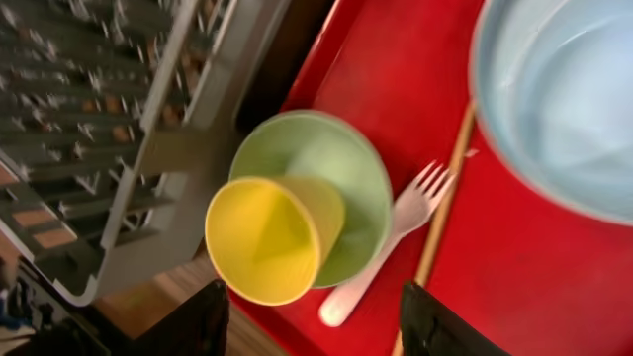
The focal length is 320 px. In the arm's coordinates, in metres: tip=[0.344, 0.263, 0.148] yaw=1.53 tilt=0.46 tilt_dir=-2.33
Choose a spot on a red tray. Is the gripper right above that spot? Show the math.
Red tray: pixel (532, 270)
Where the gripper would land: (378, 208)
Error right in the image ≈ 0.098 m
Error up in the image ≈ -0.041 m
Image right, in the arm's axes = (cos(yaw), sin(yaw)) = (cos(1.53), sin(1.53)) = (0.041, 0.999)
Image up, in the arm's axes = (-sin(yaw), cos(yaw)) = (-0.999, 0.041)
Move = error right × image right + error up × image up = 0.098 × (0.041, 0.999) + (-0.041) × (-0.999, 0.041) = (0.045, 0.096) m
Target = tip + move = (0.344, 0.263) + (0.045, 0.096) = (0.389, 0.359) m
Length of the move = √(0.045² + 0.096²) = 0.106 m
Lined up (within 0.02 m)? 0.106 ≥ 0.02, so no
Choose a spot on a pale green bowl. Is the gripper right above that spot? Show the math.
Pale green bowl: pixel (304, 143)
Where the gripper would land: (378, 208)
Error right in the image ≈ -0.057 m
Error up in the image ≈ 0.041 m
Image right, in the arm's axes = (cos(yaw), sin(yaw)) = (cos(1.53), sin(1.53)) = (0.041, 0.999)
Image up, in the arm's axes = (-sin(yaw), cos(yaw)) = (-0.999, 0.041)
Move = error right × image right + error up × image up = -0.057 × (0.041, 0.999) + 0.041 × (-0.999, 0.041) = (-0.043, -0.055) m
Target = tip + move = (0.344, 0.263) + (-0.043, -0.055) = (0.301, 0.208) m
Length of the move = √((-0.043)² + (-0.055)²) = 0.070 m
Lined up (within 0.02 m)? 0.070 ≥ 0.02, so no
